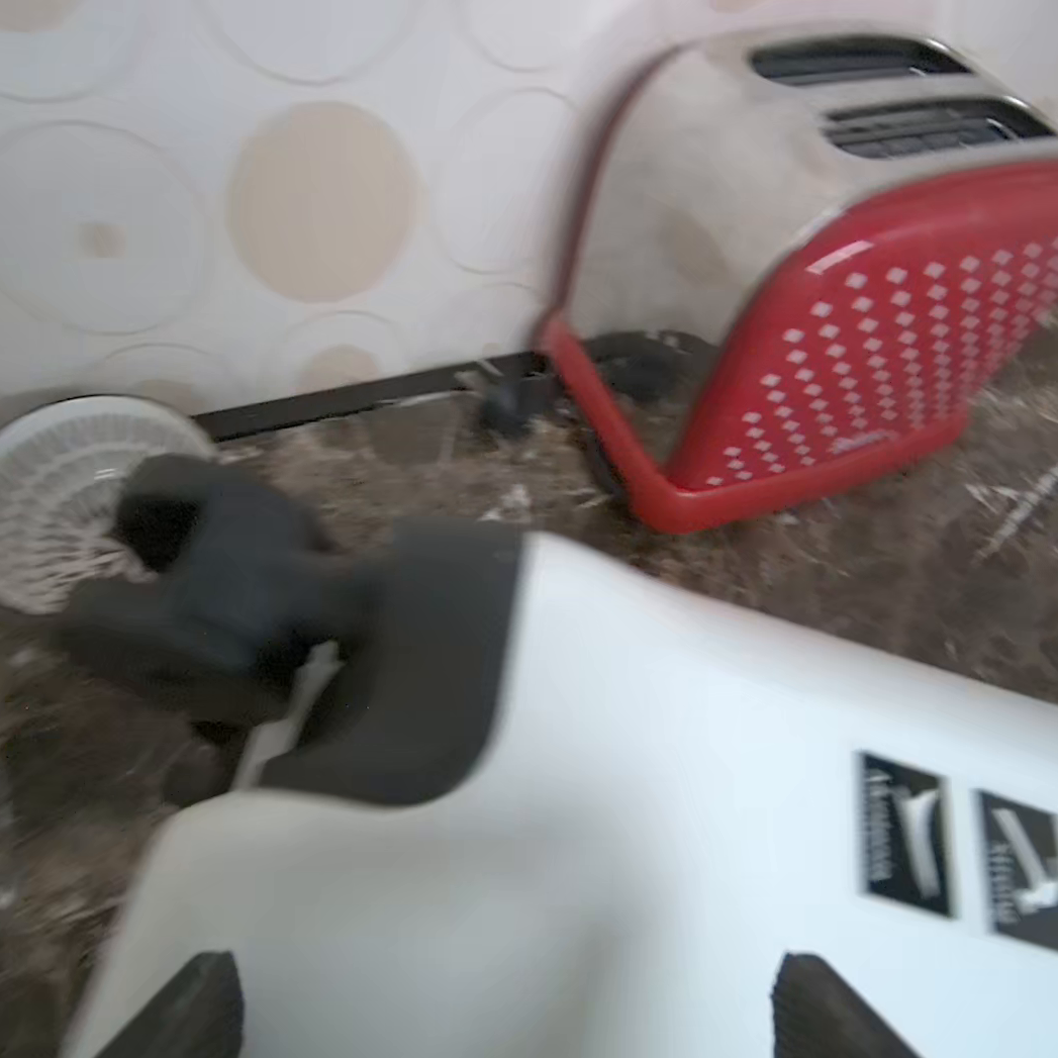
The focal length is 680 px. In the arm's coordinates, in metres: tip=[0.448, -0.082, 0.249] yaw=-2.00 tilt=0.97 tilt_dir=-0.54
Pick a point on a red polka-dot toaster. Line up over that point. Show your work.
Red polka-dot toaster: pixel (841, 219)
Going straight down, the gripper lands at: (420, 991)
Offset right in the picture ≈ 0.156 m
Offset up in the picture ≈ 0.275 m
Picture right, in the arm's axes = (cos(yaw), sin(yaw)) = (cos(-2.00), sin(-2.00)) = (-0.416, -0.909)
Picture up, in the arm's axes = (-sin(yaw), cos(yaw)) = (0.909, -0.416)
Move = offset right × picture right + offset up × picture up = 0.156 × (-0.416, -0.909) + 0.275 × (0.909, -0.416) = (0.185, -0.256) m
Goal = tip + move = (0.448, -0.082) + (0.185, -0.256) = (0.633, -0.338) m
Distance to move = √(0.185² + (-0.256)²) = 0.316 m
Lined up already (within 0.02 m)? 0.316 ≥ 0.02, so no
